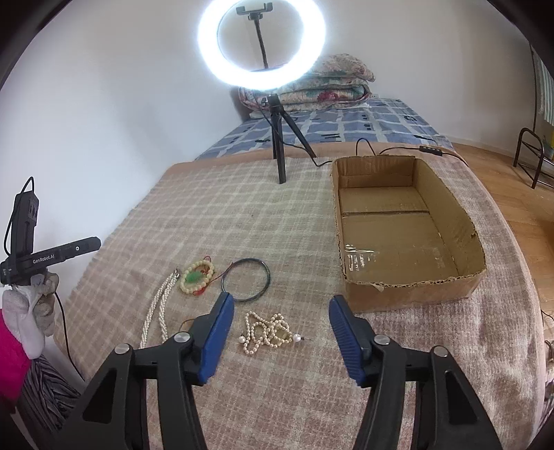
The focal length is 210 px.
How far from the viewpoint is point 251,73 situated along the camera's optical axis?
1.205ft

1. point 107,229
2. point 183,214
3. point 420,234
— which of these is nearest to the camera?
point 420,234

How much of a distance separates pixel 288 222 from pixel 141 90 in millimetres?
731

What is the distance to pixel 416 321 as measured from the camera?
180 mm

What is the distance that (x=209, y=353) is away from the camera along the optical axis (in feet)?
0.224

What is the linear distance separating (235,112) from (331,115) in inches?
22.31

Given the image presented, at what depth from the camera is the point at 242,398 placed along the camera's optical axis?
0.163m

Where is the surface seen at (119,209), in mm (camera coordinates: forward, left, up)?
(544, 498, 58)

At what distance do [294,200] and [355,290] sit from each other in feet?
0.803

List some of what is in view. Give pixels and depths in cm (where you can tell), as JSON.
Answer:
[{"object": "tangled pearl strand", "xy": [267, 332]}, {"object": "tripod", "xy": [279, 152], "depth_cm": 45.9}, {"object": "dark bangle", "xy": [247, 280]}, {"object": "open cardboard box", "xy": [409, 291], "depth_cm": 15.7}, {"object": "cream bead bracelet", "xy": [196, 273]}]

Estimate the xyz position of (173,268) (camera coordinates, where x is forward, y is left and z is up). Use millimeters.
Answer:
(335, 180, -74)

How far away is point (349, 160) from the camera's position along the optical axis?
0.352 m

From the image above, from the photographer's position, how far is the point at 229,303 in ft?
0.334

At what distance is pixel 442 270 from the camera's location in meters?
0.204

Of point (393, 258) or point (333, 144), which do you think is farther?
point (333, 144)

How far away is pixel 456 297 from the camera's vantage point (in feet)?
0.540

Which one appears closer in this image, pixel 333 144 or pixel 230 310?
pixel 230 310

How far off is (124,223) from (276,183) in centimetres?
46.6
